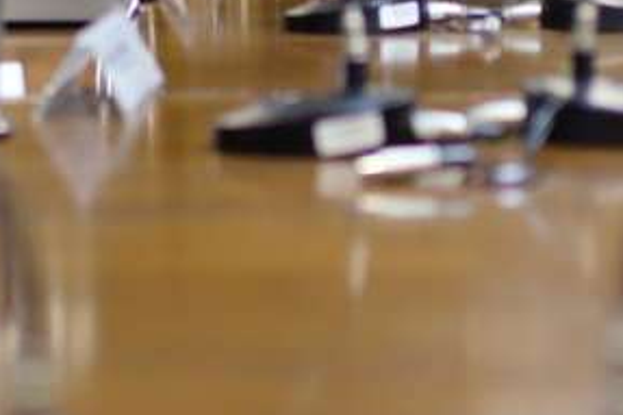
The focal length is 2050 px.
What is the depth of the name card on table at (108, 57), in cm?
164.9
